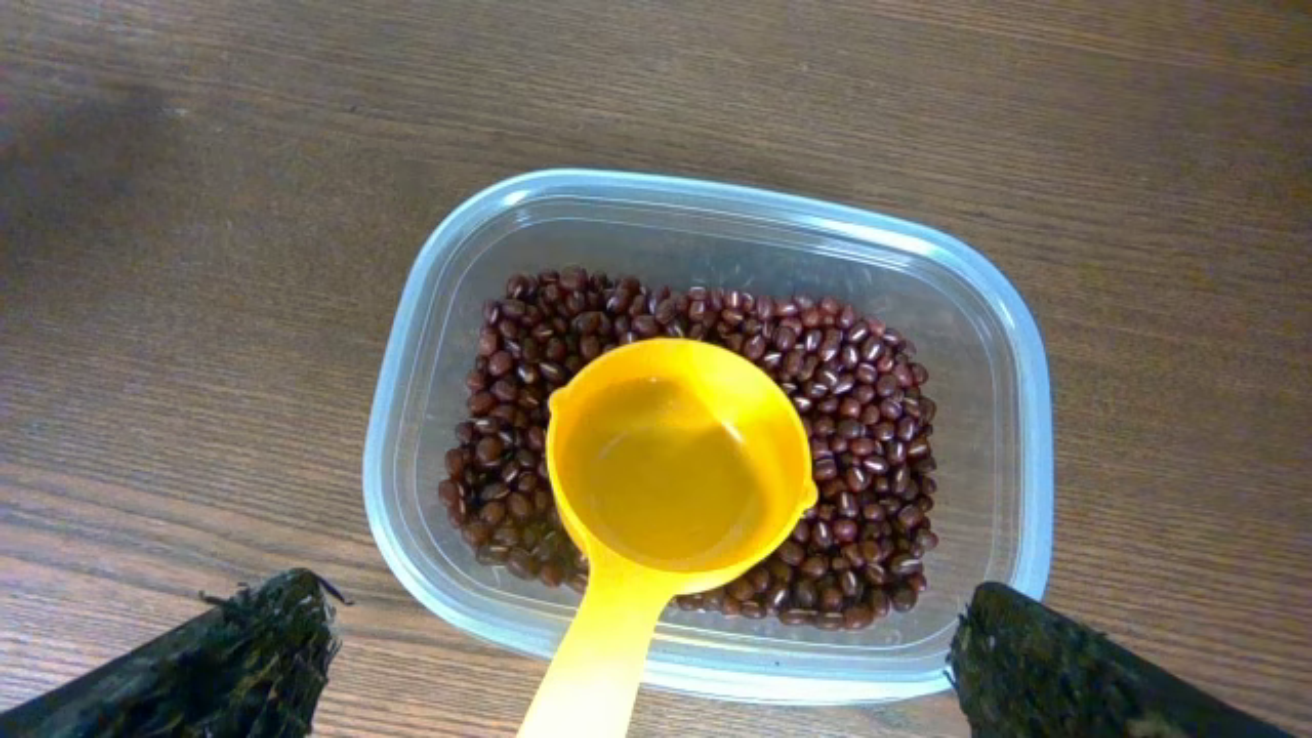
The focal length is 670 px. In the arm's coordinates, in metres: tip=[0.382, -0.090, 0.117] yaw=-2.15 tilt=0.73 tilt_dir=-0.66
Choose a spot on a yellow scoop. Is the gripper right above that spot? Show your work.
Yellow scoop: pixel (677, 437)
Where the gripper would land: (632, 598)
Gap right in the image: about 0.013 m
Gap up in the image: about 0.041 m
Image right, in the arm's axes = (cos(yaw), sin(yaw)) = (cos(-2.15), sin(-2.15)) = (-0.547, -0.837)
Image up, in the arm's axes = (-sin(yaw), cos(yaw)) = (0.837, -0.547)
Move = gap right * image right + gap up * image up = 0.013 * (-0.547, -0.837) + 0.041 * (0.837, -0.547) = (0.027, -0.033) m
Target = tip + move = (0.382, -0.090) + (0.027, -0.033) = (0.409, -0.123) m
Length of the move = sqrt(0.027^2 + (-0.033)^2) = 0.043 m
Lined up (within 0.02 m)? 0.043 >= 0.02, so no
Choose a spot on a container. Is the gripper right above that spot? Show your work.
Container: pixel (681, 232)
Where the gripper would land: (632, 598)
Gap right in the image: about 0.012 m
Gap up in the image: about 0.094 m
Image right, in the arm's axes = (cos(yaw), sin(yaw)) = (cos(-2.15), sin(-2.15)) = (-0.547, -0.837)
Image up, in the arm's axes = (-sin(yaw), cos(yaw)) = (0.837, -0.547)
Move = gap right * image right + gap up * image up = 0.012 * (-0.547, -0.837) + 0.094 * (0.837, -0.547) = (0.072, -0.061) m
Target = tip + move = (0.382, -0.090) + (0.072, -0.061) = (0.454, -0.151) m
Length of the move = sqrt(0.072^2 + (-0.061)^2) = 0.094 m
Lined up (within 0.02 m)? 0.094 >= 0.02, so no
